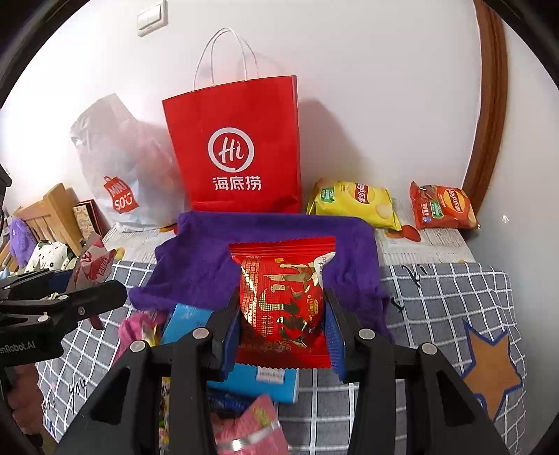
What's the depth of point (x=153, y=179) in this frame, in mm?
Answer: 366 mm
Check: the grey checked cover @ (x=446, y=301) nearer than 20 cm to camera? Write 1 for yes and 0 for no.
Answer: 0
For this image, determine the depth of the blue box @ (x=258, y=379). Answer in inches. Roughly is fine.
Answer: 7 in
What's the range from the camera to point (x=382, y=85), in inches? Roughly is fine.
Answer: 13 in
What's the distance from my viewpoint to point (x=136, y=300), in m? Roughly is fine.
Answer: 0.26 m
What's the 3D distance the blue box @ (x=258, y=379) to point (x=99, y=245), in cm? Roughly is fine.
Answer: 18 cm
